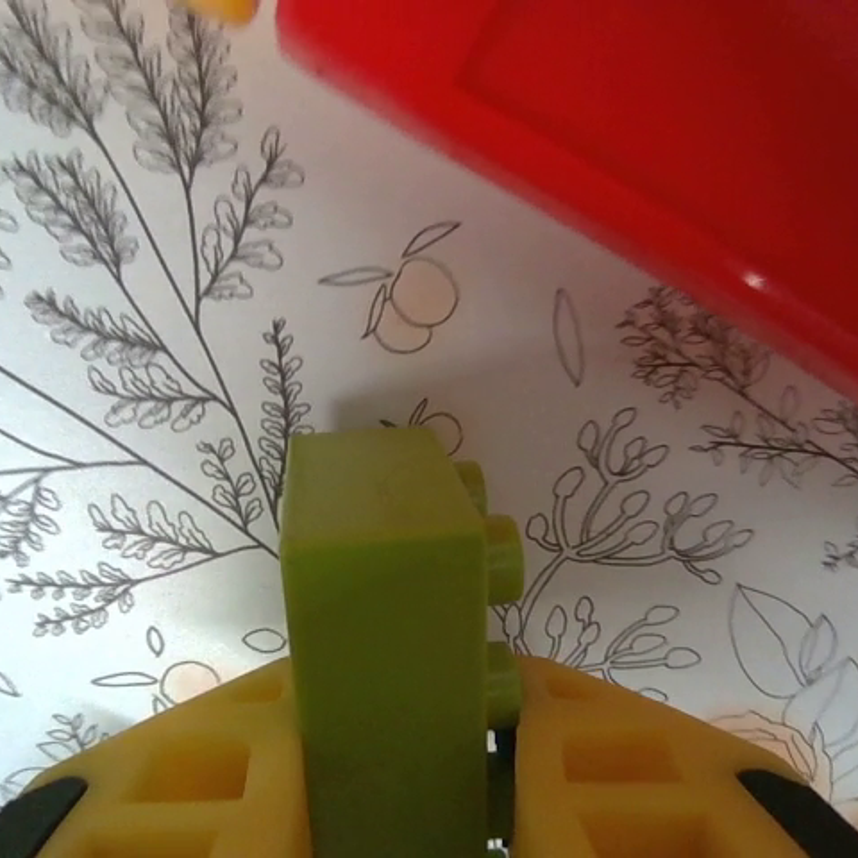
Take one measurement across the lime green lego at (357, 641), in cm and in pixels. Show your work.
Physical size ~ 1.9 cm
Opposite edges: (288, 641), (487, 641)
Apparent size = 487 - 288 = 199 px
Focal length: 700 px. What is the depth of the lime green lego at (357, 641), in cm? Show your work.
Depth = focal length * physical size / apparent size = 700 * 1.9 / 199 = 6.7 cm
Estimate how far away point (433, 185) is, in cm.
9.1
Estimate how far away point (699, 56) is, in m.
0.05
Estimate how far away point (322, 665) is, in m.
0.07
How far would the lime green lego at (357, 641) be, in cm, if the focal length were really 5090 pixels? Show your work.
Depth = focal length * physical size / apparent size = 5090 * 1.9 / 199 = 48.6 cm
